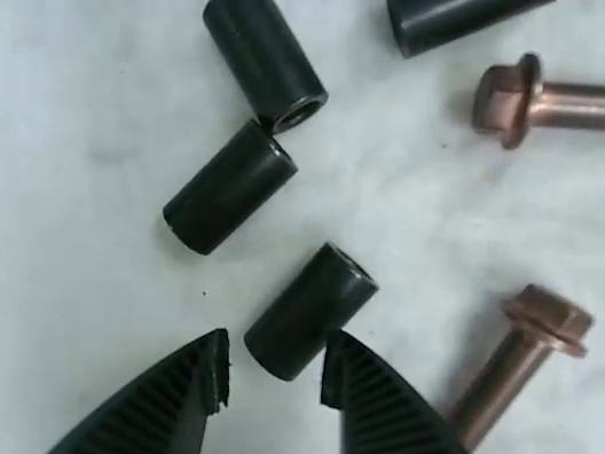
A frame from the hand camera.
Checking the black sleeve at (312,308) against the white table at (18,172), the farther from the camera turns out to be the white table.
